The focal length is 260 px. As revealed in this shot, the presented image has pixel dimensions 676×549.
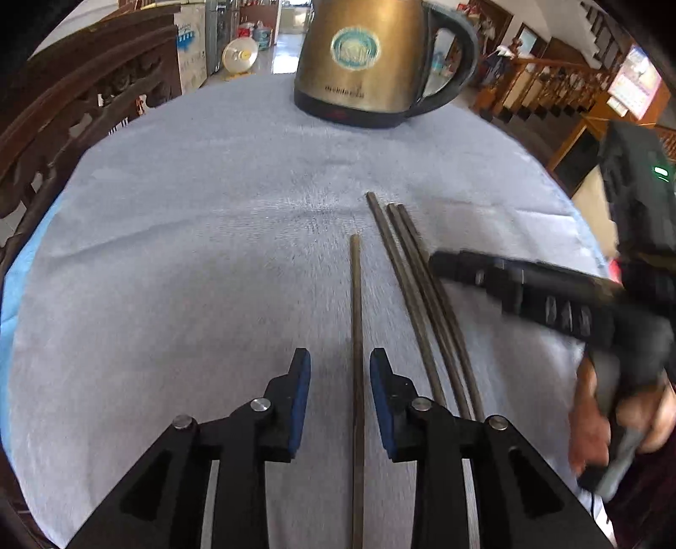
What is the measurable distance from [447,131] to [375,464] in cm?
40.7

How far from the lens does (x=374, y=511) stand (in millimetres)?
103

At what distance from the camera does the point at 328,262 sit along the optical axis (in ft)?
0.549

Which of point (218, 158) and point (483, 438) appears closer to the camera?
point (483, 438)

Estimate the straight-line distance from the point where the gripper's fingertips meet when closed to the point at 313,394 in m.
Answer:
0.024

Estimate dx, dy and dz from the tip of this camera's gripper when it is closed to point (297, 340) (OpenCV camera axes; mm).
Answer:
(-22, -7, 11)

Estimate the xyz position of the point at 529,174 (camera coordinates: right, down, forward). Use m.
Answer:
(0.331, -0.199, 0.324)

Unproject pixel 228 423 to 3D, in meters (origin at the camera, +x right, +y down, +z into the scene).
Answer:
(-0.034, 0.042, 0.068)

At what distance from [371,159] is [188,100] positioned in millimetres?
291

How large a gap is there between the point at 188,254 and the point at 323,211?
101mm

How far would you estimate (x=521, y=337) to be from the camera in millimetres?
170

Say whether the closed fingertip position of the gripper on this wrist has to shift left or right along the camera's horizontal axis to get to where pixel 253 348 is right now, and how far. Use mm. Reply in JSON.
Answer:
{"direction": "left", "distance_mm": 46}

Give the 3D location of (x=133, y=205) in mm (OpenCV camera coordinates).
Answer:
(-173, -72, 161)

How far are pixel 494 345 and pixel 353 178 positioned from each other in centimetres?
17.7

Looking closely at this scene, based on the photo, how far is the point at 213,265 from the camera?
0.498ft

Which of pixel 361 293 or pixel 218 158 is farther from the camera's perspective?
pixel 218 158

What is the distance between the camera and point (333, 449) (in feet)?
0.386

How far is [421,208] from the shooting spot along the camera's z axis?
208mm

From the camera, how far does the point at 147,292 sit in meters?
0.134

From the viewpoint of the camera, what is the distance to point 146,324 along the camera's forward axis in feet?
0.412

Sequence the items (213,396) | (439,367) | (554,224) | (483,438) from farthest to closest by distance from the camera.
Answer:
(554,224)
(439,367)
(213,396)
(483,438)

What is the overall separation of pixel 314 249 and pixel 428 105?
10.35 inches

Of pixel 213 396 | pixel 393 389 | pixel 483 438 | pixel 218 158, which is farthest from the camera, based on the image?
pixel 218 158

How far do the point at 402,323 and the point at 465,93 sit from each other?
415.3 cm

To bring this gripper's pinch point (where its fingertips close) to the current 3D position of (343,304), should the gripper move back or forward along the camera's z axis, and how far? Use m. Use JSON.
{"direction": "forward", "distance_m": 0.025}

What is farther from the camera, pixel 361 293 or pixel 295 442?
pixel 361 293

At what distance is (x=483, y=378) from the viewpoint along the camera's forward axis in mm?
149
